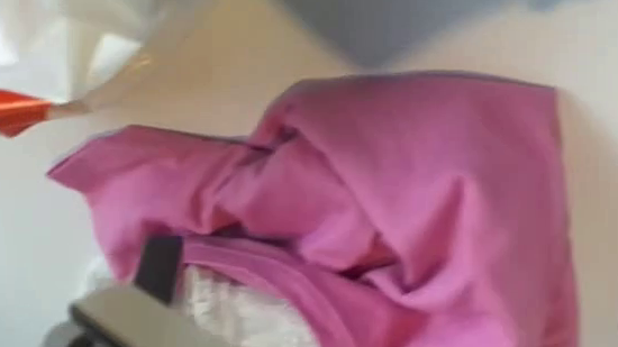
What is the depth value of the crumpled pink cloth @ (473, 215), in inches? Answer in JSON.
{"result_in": 12.0}
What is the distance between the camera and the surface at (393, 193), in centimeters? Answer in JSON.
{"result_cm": 31.0}
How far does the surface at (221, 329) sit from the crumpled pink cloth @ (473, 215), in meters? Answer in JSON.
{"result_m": 0.133}
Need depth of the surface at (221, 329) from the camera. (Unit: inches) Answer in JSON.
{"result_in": 14.7}
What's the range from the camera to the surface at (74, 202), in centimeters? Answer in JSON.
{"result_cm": 43.3}
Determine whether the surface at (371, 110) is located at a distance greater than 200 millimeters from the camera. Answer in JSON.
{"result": true}
